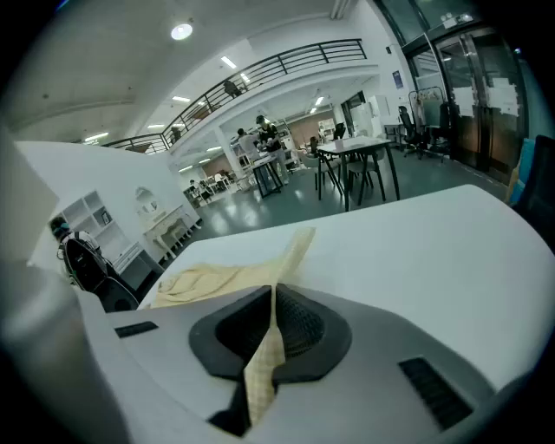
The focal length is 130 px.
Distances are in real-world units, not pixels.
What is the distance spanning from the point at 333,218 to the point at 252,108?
195.05 inches

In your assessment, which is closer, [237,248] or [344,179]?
[237,248]

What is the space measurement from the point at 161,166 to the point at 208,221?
77.36 inches

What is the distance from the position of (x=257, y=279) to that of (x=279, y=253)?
8.2cm

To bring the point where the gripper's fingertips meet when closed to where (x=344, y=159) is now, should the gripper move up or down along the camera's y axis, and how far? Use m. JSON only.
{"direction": "up", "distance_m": 0.652}

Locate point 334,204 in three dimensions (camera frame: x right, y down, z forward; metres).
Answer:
(0.836, -0.225, 1.767)

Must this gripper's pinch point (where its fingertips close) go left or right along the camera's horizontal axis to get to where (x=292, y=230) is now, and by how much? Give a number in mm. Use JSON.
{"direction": "right", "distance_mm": 56}

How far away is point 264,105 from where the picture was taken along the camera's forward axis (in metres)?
3.55

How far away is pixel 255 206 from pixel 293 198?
867 millimetres

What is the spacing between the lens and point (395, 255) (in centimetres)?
18.2

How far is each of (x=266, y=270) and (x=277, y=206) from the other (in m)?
2.15

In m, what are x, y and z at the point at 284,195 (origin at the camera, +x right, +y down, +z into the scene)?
(0.180, -0.518, 2.739)

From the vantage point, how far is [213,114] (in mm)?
3313

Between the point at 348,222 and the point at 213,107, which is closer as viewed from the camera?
the point at 348,222

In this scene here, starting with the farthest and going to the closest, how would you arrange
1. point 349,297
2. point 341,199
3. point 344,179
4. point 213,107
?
point 213,107 → point 341,199 → point 344,179 → point 349,297

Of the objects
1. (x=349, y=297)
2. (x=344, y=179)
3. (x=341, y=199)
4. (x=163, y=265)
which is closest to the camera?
(x=349, y=297)

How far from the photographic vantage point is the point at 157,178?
246.3 centimetres

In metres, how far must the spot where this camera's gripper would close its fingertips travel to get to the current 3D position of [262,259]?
0.21

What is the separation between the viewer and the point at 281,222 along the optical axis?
6.216 feet

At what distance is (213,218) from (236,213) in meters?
0.80

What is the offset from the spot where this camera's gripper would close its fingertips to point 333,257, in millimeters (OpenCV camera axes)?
(120, 21, 131)

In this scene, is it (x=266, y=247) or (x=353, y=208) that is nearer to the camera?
(x=266, y=247)

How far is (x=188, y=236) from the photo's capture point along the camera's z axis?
111.78 inches

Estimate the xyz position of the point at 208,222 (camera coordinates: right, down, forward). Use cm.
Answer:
(-174.2, 6.4, 320.4)

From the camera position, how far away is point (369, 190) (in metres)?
1.70

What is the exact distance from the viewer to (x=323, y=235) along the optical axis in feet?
0.99

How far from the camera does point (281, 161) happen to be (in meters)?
3.15
